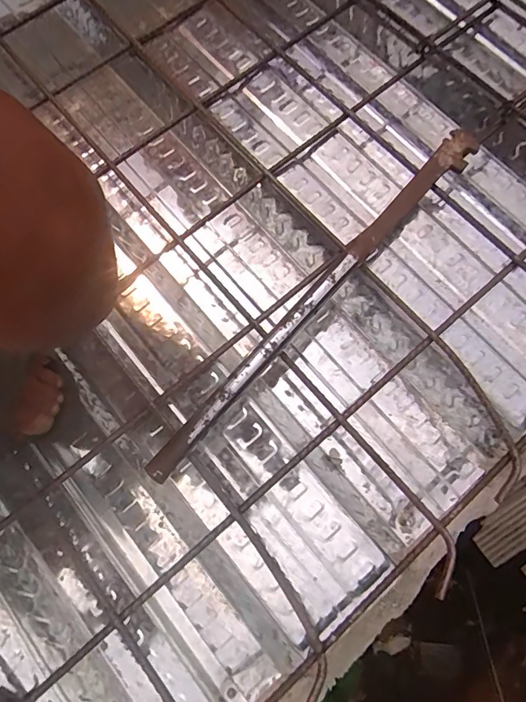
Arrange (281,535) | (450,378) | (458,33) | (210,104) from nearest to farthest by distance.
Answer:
(281,535) < (450,378) < (210,104) < (458,33)

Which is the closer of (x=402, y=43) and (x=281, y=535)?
(x=281, y=535)

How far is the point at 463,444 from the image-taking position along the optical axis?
54.5cm

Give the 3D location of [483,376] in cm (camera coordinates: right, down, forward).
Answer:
(26.0, 3.0, 51.9)

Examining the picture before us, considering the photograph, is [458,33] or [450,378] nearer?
[450,378]

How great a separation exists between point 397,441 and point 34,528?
445mm

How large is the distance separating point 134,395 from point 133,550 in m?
0.18

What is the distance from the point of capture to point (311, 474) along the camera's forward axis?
492mm

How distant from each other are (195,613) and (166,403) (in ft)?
0.78

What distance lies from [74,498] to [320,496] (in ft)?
0.95

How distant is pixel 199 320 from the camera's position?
0.57 meters

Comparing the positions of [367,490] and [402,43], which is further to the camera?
[402,43]

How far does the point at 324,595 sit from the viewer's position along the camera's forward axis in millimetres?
458

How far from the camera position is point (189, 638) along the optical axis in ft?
1.60

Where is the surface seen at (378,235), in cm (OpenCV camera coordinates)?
(13.7, -13.6, 52.0)

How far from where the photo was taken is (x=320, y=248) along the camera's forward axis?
575mm

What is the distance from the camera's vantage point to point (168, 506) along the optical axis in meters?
0.53

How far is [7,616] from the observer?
457 mm

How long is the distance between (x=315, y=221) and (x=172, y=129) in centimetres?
28.5

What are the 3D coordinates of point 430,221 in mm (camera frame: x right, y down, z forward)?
(220, -169, 577)

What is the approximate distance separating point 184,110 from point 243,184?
0.15 meters

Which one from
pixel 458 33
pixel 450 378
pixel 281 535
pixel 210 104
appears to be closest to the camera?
pixel 281 535

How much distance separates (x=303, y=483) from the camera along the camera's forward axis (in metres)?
0.49
